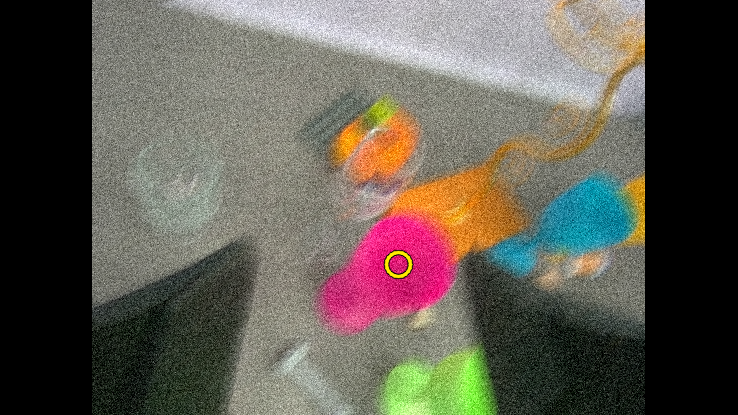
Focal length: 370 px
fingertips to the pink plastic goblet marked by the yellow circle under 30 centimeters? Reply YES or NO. YES
